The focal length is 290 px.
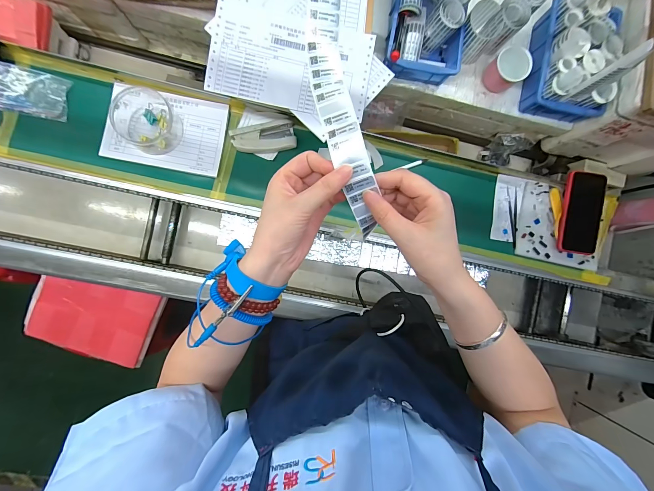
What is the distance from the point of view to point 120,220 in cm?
63.4

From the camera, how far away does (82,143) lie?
0.52 metres

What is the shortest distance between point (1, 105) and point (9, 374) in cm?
162.7

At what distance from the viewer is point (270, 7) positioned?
434 mm

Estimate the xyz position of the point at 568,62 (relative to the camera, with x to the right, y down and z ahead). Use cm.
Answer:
(40.8, -30.9, 49.0)

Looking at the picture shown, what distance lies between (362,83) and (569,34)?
365 millimetres

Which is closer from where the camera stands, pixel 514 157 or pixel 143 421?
pixel 143 421

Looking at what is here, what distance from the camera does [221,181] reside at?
0.55m

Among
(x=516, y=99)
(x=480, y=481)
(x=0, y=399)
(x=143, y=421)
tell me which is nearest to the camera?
(x=480, y=481)

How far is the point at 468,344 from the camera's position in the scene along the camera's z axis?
11.49 inches

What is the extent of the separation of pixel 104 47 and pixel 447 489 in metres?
0.93

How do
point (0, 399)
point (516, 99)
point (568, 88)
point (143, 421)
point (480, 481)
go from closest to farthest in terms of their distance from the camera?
point (480, 481)
point (143, 421)
point (568, 88)
point (516, 99)
point (0, 399)

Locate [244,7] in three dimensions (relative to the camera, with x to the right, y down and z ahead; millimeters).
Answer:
(-122, -355, 432)

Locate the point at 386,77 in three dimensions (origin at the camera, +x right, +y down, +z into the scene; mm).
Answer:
(94, -264, 456)

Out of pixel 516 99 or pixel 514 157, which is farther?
pixel 514 157

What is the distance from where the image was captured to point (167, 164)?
0.54 m

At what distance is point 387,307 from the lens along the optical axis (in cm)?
49.5

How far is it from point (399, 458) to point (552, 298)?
0.73 metres

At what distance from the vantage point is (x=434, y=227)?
0.24 meters

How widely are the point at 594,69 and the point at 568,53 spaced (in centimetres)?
5.3

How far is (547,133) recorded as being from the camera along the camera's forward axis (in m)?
0.60

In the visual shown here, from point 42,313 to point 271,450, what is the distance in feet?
2.92

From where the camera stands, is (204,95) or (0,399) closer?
(204,95)
